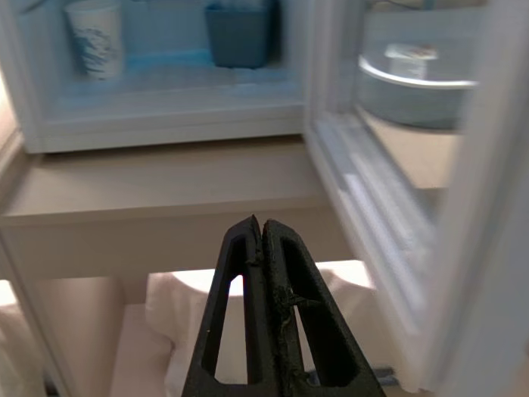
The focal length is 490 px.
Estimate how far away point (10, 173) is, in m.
0.574
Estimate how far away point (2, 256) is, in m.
0.586
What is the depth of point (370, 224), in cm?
38.0
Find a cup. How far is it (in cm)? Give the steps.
Position in the image: (92, 13)
Endpoints: (74, 40), (121, 37)
Span in pixels = √((121 − 74)² + (40 − 37)²) = 47 px
Physical span ≈ 6.2 cm
Distance from the camera = focal length × physical span ÷ span in pixels = 490 × 6.2 ÷ 47 = 64.6 cm
